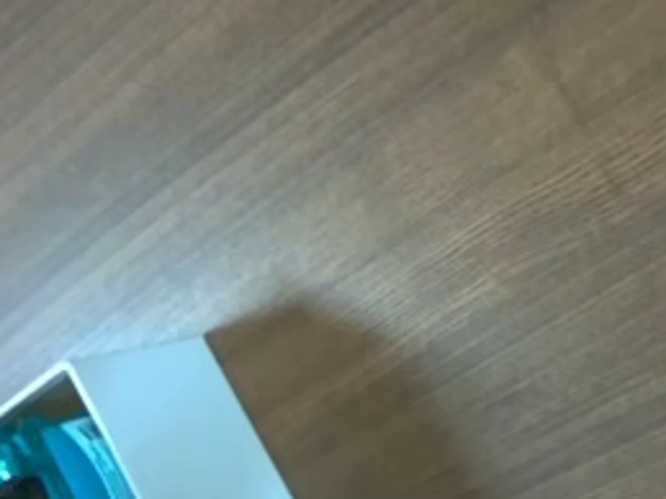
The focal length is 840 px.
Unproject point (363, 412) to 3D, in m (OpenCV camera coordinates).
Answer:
(0.018, 0.084, 0.438)

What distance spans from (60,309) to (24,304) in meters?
0.026

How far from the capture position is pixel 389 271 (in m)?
0.430

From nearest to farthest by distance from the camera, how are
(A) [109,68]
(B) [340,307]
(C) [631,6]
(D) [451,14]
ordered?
1. (C) [631,6]
2. (D) [451,14]
3. (B) [340,307]
4. (A) [109,68]

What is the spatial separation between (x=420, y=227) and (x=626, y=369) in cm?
12.3

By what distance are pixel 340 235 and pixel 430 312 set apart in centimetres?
6.3

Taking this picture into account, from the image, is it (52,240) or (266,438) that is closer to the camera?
(266,438)

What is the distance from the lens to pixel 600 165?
0.383 meters

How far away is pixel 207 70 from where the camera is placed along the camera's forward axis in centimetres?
47.7

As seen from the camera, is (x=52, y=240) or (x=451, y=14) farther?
(x=52, y=240)

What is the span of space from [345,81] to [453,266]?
0.113 m

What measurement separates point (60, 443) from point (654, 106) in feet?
0.992

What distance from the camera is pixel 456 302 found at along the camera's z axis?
415 mm

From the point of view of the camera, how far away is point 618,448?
0.381 metres

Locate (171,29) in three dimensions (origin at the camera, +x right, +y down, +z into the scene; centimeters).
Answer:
(-8.9, -12.4, 48.7)

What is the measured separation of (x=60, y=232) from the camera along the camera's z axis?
20.49 inches

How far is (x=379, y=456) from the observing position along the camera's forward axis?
0.434 metres

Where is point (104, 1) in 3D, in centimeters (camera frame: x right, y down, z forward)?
(-13.0, -14.4, 50.6)

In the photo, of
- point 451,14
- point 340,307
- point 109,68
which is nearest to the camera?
point 451,14

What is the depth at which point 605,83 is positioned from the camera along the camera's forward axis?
38.1 cm

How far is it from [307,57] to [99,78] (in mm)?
133

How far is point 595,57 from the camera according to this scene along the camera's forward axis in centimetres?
38.3

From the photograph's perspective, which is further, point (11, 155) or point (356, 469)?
point (11, 155)
